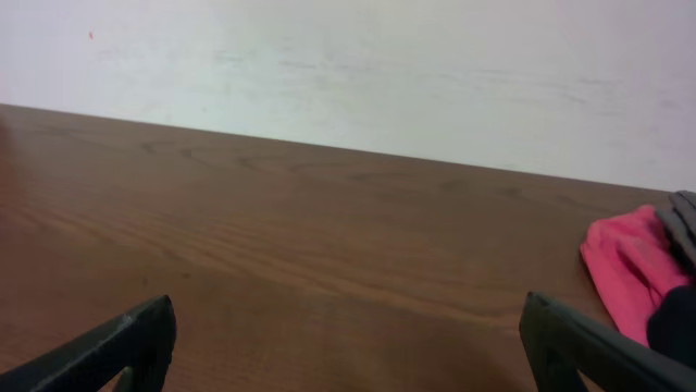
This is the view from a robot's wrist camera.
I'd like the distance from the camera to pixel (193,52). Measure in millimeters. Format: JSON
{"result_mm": 619}
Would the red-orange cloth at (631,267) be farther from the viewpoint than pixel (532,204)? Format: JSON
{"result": false}
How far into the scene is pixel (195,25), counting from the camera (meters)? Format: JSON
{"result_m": 0.594}
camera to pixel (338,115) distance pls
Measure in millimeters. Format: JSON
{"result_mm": 602}
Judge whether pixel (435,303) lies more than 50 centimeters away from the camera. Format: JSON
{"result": false}
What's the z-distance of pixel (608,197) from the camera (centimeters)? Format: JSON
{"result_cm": 51.0}
